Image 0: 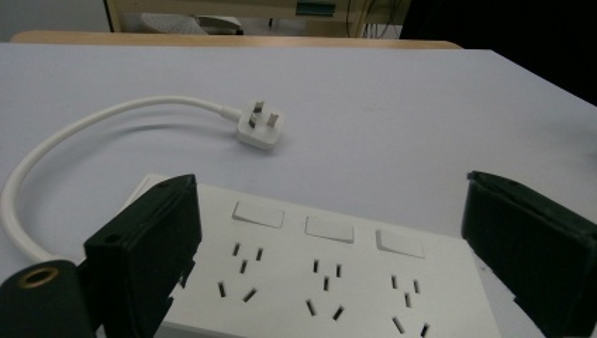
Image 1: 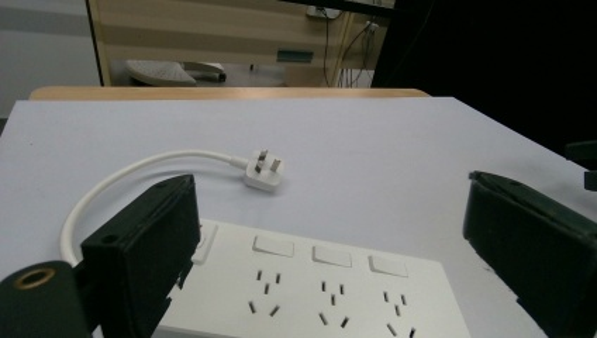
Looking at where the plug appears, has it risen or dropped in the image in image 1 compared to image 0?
dropped
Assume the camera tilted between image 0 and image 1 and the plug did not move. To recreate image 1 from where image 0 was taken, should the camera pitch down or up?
up
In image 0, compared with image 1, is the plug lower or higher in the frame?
higher
